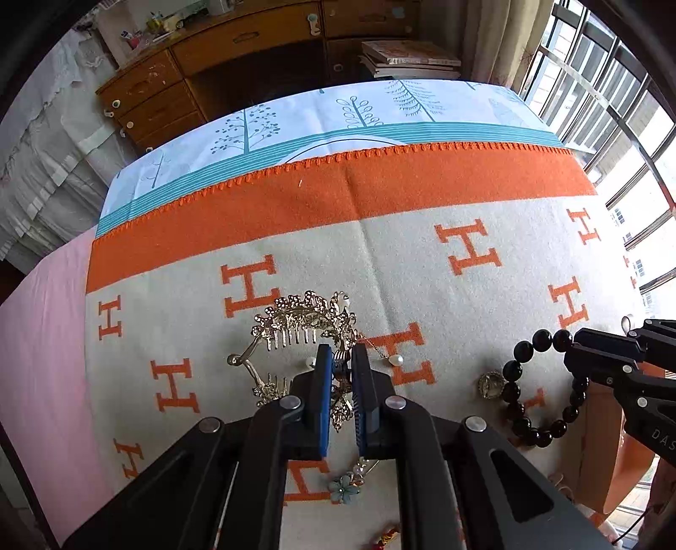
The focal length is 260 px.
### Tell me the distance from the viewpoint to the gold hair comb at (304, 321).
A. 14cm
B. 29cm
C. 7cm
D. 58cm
A.

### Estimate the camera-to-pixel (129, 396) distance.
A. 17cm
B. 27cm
A.

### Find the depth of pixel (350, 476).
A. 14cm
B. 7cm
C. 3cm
A.

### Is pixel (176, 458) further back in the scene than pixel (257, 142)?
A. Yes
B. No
B.

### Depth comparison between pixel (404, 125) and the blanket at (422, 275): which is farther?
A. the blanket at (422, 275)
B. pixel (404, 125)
B.

